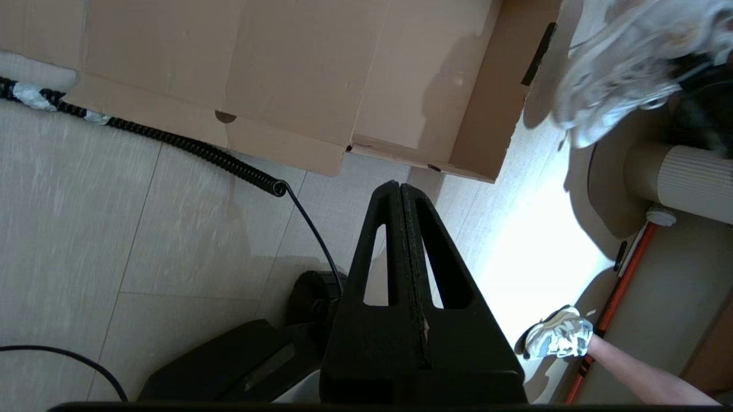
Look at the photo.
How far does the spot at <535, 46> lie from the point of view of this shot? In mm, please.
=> About 610 millimetres.
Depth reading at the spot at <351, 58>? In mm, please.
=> About 450 millimetres.
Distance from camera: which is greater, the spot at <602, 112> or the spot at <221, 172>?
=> The spot at <602, 112>.
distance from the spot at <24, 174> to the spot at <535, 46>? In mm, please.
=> About 741 millimetres.
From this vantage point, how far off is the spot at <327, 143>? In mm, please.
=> About 473 millimetres.
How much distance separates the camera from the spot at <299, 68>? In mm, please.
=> About 450 millimetres.
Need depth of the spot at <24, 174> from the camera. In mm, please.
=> About 438 millimetres.
